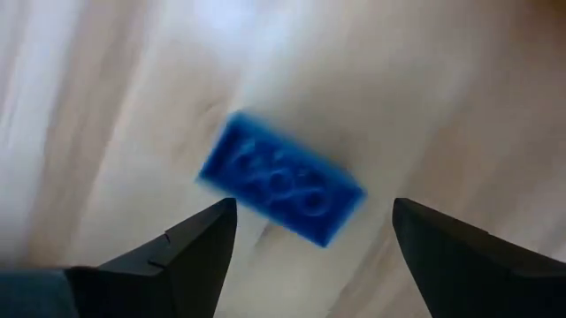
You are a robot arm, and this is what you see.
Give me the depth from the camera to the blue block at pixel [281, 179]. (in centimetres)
12.3 centimetres

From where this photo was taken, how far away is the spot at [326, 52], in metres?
0.119 metres

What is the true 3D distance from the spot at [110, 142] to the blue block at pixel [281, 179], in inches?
3.3 inches

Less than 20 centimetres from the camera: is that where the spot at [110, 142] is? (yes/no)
yes

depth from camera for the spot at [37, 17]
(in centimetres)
11.6 centimetres

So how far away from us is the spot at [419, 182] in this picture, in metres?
0.139 metres

